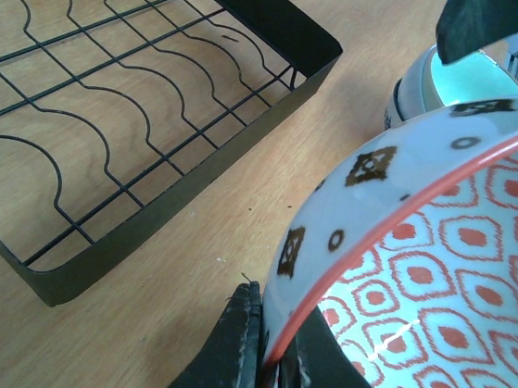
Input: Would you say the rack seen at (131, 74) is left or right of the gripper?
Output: left
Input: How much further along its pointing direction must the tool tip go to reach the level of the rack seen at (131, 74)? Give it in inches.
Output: 9.1 inches
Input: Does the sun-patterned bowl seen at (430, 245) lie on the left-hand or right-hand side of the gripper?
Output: right
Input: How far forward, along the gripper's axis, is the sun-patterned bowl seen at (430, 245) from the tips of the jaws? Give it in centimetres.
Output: 3.1 centimetres
